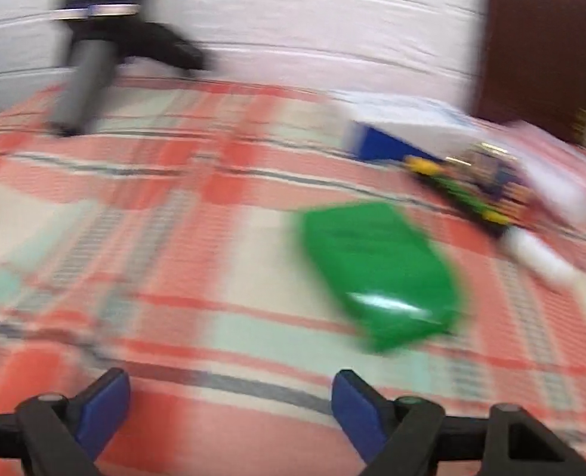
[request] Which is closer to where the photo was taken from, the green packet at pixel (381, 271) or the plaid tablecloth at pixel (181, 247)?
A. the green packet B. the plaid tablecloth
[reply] A.
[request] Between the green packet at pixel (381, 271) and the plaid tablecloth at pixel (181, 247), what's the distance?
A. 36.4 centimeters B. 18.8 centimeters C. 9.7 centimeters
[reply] C.
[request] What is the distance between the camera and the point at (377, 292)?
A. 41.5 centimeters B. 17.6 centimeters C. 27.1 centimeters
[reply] B.
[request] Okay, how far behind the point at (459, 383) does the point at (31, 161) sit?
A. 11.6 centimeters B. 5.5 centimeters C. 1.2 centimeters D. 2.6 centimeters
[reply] A.
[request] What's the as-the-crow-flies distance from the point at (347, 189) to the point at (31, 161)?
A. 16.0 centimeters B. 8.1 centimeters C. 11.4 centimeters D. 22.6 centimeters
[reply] D.
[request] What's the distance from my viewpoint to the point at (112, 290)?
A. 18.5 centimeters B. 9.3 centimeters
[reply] A.
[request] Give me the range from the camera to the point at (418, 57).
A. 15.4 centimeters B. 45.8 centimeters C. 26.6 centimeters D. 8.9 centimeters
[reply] B.
